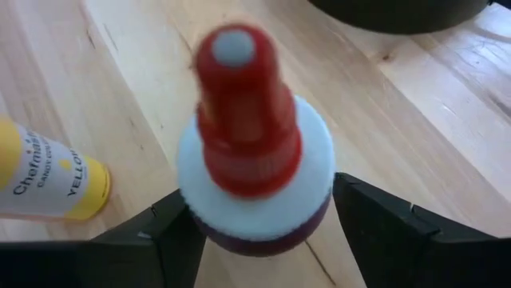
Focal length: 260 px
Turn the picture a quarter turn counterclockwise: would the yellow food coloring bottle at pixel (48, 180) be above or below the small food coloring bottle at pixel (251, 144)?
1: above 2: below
2
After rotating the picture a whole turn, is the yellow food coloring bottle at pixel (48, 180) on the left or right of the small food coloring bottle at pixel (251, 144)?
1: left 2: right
1
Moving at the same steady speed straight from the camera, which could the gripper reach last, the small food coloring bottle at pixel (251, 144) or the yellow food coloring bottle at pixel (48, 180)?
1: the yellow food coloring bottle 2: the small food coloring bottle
1
